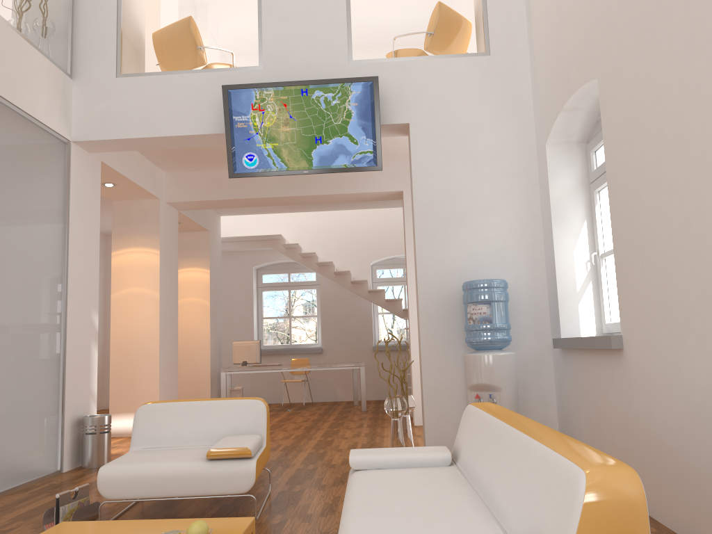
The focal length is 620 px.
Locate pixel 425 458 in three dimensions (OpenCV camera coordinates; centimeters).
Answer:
(36, 98, 317)

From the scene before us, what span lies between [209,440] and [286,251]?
7350mm

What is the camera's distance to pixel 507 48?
18.5ft

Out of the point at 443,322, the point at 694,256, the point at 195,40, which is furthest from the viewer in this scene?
the point at 195,40

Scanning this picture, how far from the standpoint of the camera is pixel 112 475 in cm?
356

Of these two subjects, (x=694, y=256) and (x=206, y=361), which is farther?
(x=206, y=361)

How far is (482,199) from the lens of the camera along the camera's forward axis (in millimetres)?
5482

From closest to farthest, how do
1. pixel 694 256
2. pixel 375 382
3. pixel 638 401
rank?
pixel 694 256
pixel 638 401
pixel 375 382

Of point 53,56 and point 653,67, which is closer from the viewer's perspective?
point 653,67

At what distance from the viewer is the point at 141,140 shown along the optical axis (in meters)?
5.81

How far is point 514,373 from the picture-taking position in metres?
4.92

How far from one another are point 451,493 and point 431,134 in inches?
147

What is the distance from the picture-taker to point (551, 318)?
528cm

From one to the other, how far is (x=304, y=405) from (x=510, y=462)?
8.86 metres

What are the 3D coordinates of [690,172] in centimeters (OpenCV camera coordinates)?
(151, -43, 279)

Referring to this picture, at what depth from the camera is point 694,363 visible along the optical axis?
2.82 metres

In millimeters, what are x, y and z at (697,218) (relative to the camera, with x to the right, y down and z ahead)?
(1520, -215, 2743)

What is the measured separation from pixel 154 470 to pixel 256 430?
791 millimetres

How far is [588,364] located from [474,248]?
1.51m

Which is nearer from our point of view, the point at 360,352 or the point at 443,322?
the point at 443,322

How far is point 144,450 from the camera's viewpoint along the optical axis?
4101 mm

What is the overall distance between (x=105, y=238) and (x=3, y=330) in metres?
8.02

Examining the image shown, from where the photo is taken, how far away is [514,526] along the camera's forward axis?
76.4 inches
